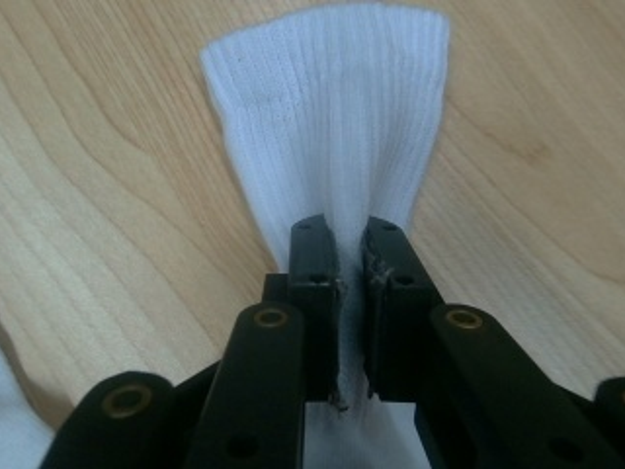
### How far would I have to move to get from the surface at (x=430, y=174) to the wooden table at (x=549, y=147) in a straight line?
0.042 m

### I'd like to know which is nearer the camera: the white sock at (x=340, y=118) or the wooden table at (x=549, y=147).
The white sock

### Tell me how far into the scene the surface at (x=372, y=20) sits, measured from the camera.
0.109 m

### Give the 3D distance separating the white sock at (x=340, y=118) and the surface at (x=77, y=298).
0.082 m

